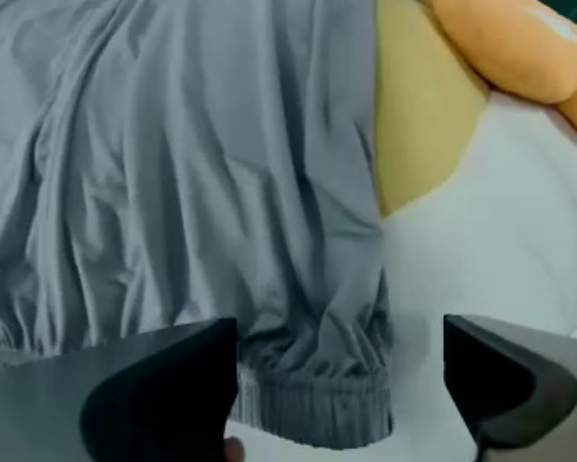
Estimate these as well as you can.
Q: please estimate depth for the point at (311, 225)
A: Approx. 0.127 metres.
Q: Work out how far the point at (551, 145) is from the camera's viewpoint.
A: Approx. 0.127 metres.
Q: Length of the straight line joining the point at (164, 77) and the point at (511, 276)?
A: Approx. 0.251 metres.
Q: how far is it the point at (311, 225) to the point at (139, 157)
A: Approx. 0.099 metres.
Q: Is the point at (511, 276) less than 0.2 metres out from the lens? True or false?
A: True.
